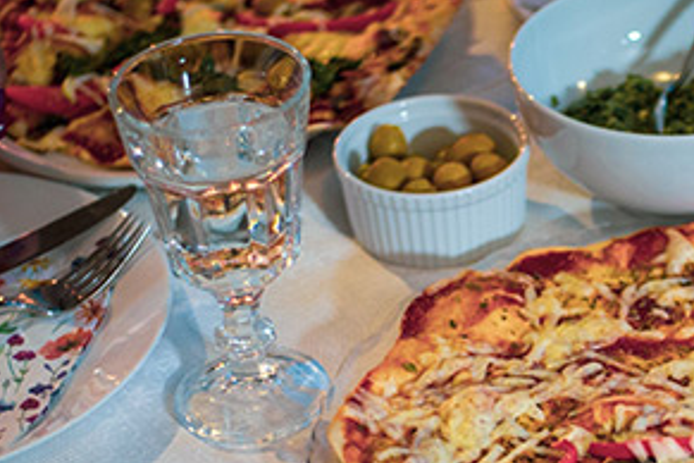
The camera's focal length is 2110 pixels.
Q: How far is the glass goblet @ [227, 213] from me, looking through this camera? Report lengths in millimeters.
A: Its depth is about 901 mm.
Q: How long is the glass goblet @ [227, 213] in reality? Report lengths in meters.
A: Roughly 0.183 m at its longest.
